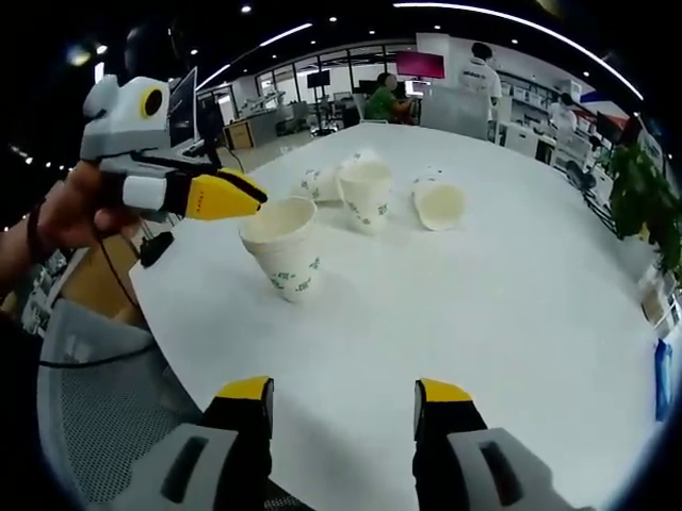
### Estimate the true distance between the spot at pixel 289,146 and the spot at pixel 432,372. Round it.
392 cm

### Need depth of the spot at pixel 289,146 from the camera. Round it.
326 cm

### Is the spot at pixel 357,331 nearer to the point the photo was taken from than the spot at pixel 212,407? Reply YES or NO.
NO

